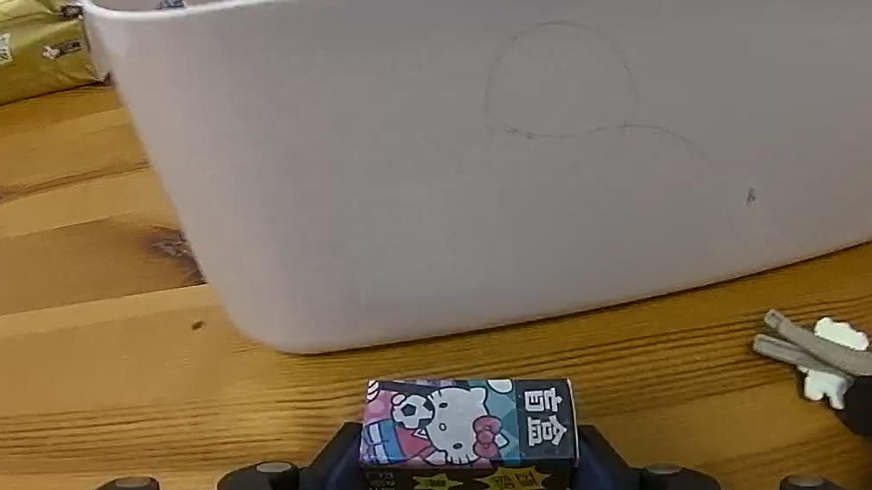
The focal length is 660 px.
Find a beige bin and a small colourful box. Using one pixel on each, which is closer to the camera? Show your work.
Beige bin: at (448, 82), depth ~ 11.8 cm
Small colourful box: at (433, 436), depth ~ 14.1 cm
Comparison: 11.8 < 14.1
Closer: beige bin
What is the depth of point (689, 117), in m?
0.135
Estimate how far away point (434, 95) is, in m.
0.119
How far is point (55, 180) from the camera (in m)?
0.268
